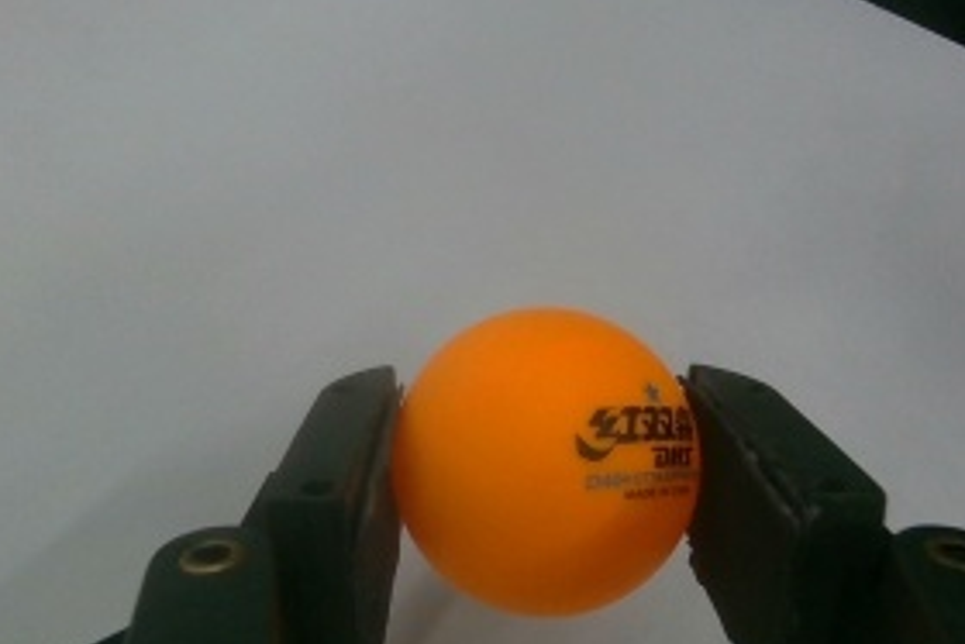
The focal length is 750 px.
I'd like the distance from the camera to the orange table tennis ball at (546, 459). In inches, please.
About 2.8 inches from the camera.
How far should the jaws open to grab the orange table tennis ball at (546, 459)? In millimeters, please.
About 32 millimeters.
